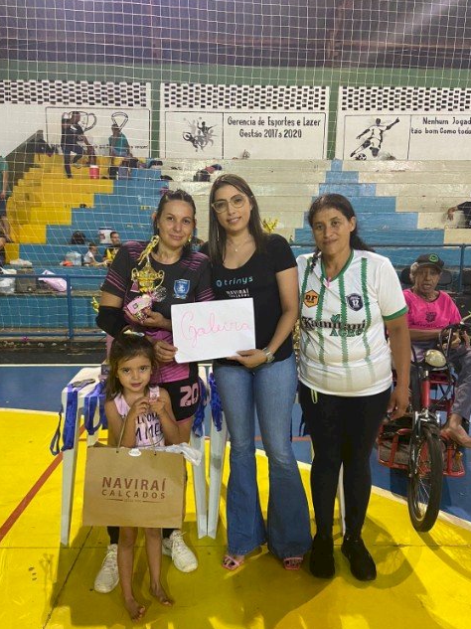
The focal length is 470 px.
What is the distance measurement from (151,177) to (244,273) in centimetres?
725

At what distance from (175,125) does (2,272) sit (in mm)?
4118

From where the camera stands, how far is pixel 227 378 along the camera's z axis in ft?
6.55

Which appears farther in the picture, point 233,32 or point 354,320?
point 233,32

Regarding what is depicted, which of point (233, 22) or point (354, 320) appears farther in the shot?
point (233, 22)

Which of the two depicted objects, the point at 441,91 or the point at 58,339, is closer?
the point at 58,339

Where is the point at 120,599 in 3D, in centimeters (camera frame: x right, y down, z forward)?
(-49, 121, 200)

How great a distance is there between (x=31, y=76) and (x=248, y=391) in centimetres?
894

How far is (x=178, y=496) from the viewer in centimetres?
180

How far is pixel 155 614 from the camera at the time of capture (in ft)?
6.28

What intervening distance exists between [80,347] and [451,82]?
8.48m

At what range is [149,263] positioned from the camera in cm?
198

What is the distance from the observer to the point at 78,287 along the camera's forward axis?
7887 millimetres

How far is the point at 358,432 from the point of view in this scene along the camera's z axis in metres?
1.99

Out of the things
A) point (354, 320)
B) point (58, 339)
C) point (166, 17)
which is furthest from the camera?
point (166, 17)

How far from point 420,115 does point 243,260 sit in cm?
887

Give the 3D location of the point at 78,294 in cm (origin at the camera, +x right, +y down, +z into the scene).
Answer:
(-247, -31, 750)

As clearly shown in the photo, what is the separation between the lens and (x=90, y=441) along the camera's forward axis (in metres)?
2.73

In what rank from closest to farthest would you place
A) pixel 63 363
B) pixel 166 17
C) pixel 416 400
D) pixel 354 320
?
1. pixel 354 320
2. pixel 416 400
3. pixel 63 363
4. pixel 166 17

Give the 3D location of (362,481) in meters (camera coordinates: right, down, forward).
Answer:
(0.55, 0.73, 2.06)

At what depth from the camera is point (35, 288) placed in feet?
23.9

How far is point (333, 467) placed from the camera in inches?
80.8

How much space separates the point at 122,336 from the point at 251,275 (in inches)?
23.3
